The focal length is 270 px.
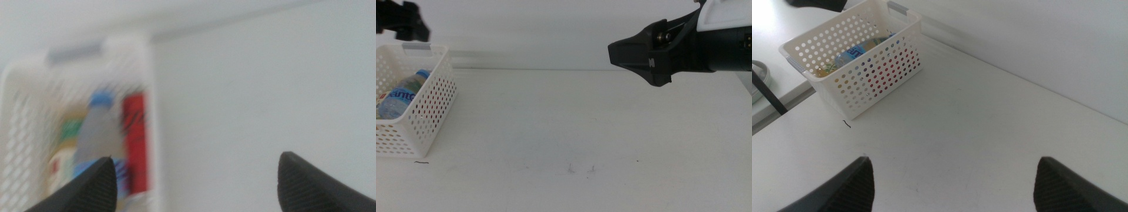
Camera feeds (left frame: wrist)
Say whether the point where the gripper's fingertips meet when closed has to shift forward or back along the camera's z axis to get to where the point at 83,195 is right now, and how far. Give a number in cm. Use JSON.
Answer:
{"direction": "back", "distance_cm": 3.3}

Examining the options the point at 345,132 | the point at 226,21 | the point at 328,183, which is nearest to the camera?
the point at 328,183

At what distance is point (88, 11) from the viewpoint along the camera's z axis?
1.372 ft

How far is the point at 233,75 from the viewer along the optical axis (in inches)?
17.83

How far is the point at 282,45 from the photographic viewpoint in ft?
1.510

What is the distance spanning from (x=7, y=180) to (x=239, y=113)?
32.5cm

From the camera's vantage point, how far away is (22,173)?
333 millimetres

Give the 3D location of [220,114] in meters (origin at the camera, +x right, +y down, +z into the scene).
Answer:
(0.053, 0.014, 0.432)

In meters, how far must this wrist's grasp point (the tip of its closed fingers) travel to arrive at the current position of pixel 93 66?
0.283

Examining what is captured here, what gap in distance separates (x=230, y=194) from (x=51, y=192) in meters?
0.252

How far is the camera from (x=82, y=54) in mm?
331

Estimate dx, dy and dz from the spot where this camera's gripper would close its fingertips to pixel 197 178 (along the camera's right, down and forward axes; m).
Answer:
(0.010, 0.077, 0.282)

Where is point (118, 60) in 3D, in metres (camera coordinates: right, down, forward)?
(-0.091, -0.060, 0.351)

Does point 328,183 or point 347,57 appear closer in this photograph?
point 328,183

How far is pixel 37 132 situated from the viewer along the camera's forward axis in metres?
0.364

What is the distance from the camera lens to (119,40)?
321 mm

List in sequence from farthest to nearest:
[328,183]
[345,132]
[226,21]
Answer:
1. [226,21]
2. [345,132]
3. [328,183]

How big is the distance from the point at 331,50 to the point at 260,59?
115 mm

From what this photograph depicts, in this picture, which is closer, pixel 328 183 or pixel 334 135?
pixel 328 183

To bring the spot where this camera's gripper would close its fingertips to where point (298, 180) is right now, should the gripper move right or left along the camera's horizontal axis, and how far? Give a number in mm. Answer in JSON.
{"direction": "right", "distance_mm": 37}

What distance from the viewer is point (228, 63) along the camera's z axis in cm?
46.2

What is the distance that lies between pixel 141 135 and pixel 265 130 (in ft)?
0.628

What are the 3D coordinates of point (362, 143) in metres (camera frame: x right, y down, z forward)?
(0.254, 0.053, 0.389)

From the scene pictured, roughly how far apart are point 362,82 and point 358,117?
0.200 ft

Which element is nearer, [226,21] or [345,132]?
[345,132]

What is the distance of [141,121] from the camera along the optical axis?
1.336 ft

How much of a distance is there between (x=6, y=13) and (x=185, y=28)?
0.282 m
